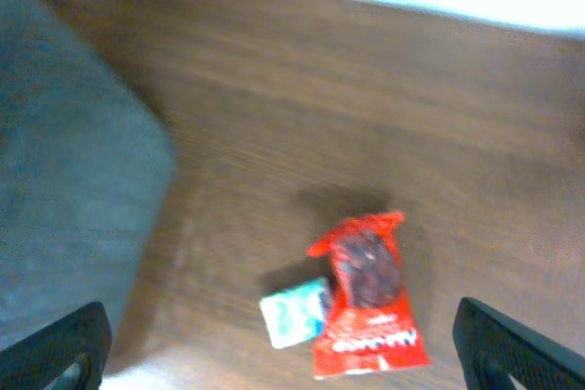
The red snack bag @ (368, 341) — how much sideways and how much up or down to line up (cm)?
8.1 to the right, 20.2 down

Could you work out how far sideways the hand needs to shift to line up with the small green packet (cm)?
1.1 to the right

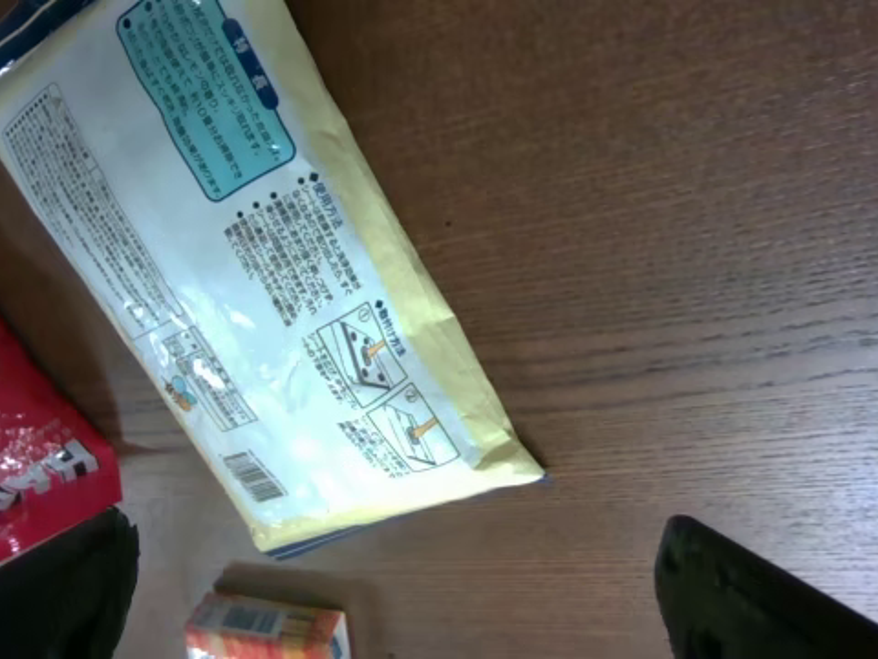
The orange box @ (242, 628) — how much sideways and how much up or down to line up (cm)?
7.0 to the left, 16.8 down

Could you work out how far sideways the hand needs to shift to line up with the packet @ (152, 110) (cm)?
7.5 to the left

